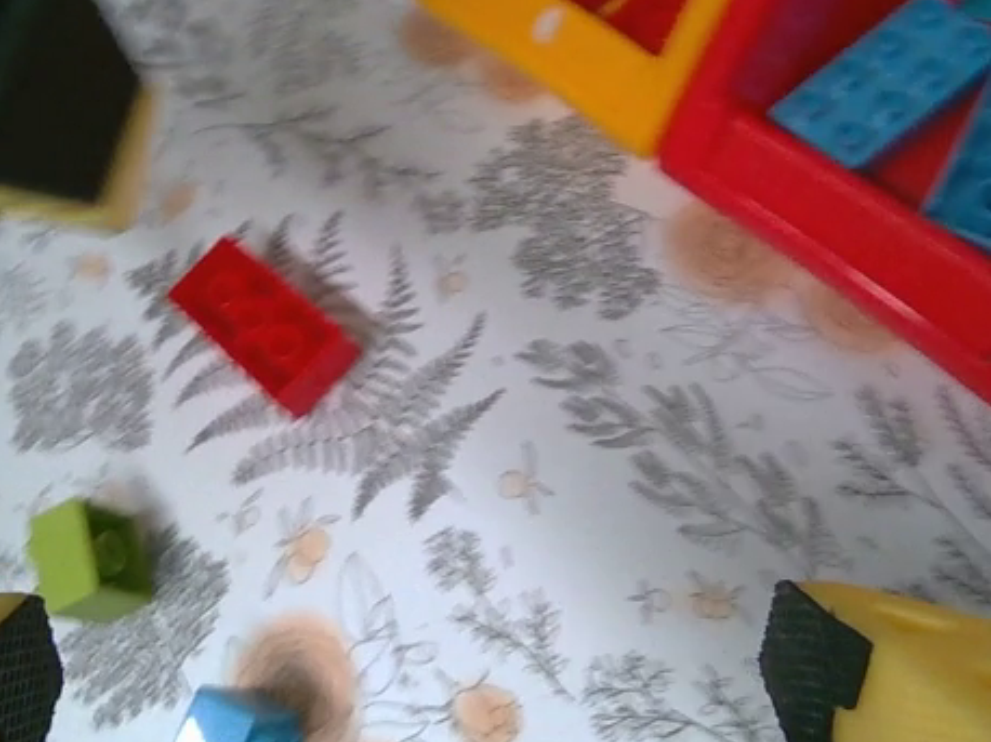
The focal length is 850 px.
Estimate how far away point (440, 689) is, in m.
0.24
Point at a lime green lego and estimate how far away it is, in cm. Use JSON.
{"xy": [87, 557], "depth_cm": 25.4}
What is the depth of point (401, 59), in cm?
34.2
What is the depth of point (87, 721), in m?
0.26
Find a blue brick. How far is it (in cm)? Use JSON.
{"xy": [909, 68], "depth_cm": 25.4}
